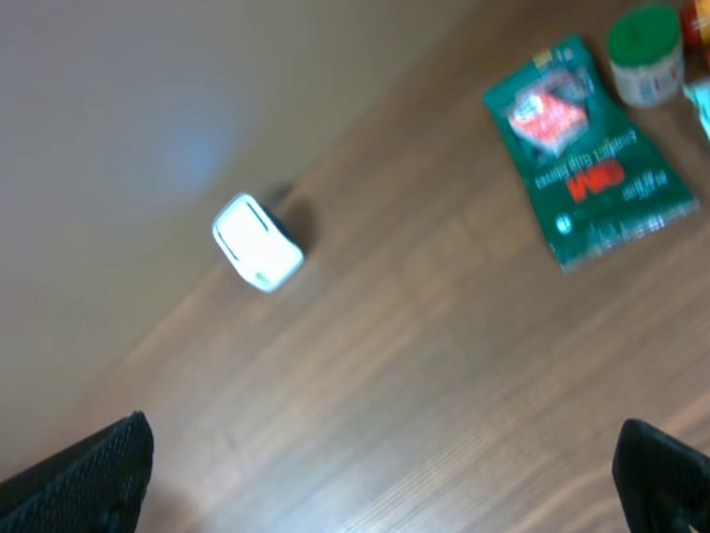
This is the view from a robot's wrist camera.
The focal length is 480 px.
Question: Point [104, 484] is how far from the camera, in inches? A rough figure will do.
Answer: About 3 in from the camera.

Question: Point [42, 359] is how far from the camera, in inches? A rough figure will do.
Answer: About 34 in from the camera.

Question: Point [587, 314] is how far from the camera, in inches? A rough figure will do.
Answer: About 19 in from the camera.

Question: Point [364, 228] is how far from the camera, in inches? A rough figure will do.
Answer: About 28 in from the camera.

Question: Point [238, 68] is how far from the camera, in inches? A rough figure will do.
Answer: About 27 in from the camera.

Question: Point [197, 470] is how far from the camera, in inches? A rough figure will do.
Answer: About 28 in from the camera.

